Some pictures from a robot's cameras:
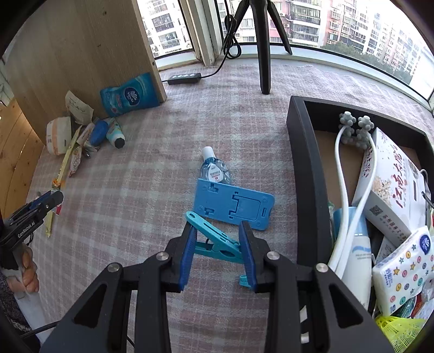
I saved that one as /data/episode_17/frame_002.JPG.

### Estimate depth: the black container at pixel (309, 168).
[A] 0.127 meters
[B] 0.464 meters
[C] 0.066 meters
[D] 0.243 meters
A

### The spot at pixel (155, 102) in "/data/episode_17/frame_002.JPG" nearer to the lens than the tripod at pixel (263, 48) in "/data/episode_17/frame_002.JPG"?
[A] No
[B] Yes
A

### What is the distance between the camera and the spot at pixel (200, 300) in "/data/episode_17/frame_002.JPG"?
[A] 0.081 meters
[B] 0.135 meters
B

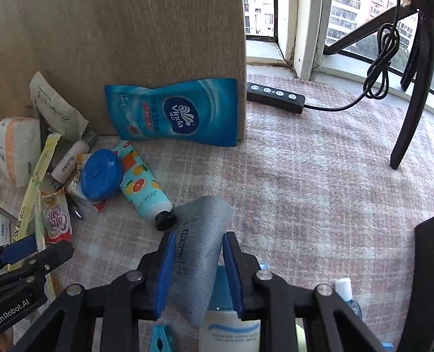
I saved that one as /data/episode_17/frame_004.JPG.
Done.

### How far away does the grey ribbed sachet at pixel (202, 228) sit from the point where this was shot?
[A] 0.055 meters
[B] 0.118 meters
B

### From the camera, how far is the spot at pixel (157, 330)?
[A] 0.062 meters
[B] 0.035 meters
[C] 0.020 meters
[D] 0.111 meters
D

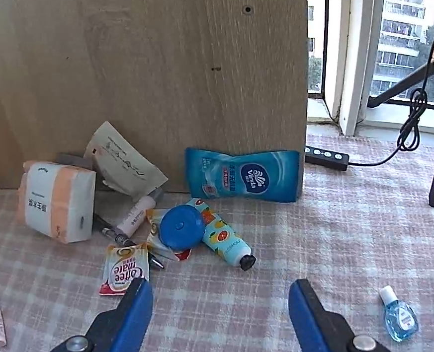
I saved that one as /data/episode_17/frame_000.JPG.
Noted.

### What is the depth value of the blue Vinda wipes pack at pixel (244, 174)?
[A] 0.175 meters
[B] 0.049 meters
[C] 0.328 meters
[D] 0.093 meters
C

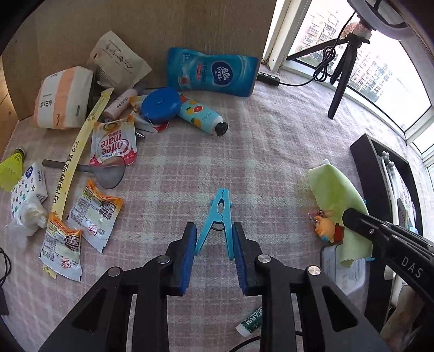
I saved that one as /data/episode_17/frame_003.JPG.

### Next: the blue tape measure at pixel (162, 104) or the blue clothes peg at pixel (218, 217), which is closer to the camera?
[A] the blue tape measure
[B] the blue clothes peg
B

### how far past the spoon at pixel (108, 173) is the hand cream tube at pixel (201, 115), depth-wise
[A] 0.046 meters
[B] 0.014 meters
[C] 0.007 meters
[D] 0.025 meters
D

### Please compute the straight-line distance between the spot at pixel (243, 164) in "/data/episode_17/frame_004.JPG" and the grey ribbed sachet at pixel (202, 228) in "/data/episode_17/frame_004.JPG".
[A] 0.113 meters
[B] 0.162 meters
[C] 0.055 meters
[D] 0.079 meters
D

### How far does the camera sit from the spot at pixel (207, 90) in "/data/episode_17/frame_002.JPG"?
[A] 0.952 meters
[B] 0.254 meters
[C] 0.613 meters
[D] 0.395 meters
B

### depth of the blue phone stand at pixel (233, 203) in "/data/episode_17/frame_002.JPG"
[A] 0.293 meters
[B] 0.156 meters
B

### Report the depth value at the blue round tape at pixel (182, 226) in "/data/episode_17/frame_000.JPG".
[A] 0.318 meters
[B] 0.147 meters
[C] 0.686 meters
A

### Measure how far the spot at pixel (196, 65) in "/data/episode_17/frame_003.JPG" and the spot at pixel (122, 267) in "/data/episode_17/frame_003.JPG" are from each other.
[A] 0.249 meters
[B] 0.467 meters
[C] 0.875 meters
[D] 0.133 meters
A

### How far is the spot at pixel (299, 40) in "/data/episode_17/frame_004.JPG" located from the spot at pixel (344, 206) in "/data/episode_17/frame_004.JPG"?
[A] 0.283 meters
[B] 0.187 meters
B

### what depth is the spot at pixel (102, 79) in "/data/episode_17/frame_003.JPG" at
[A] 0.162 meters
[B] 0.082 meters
A

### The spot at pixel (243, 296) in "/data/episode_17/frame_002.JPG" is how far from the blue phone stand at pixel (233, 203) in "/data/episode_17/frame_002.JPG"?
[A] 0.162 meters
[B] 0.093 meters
B

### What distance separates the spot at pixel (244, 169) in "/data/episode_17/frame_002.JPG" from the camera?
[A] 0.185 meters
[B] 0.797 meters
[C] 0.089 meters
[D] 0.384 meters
A

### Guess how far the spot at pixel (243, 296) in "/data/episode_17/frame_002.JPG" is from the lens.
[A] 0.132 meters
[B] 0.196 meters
A

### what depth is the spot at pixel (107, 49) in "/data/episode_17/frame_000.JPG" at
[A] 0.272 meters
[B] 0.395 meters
A

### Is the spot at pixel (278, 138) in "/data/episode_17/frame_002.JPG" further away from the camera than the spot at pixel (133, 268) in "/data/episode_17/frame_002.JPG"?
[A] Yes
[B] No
A

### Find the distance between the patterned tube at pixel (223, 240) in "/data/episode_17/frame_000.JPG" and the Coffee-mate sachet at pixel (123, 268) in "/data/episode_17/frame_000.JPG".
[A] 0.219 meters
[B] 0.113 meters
B

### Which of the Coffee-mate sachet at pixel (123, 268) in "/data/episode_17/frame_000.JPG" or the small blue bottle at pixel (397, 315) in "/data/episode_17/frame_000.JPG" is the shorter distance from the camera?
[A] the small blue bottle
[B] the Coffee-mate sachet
A

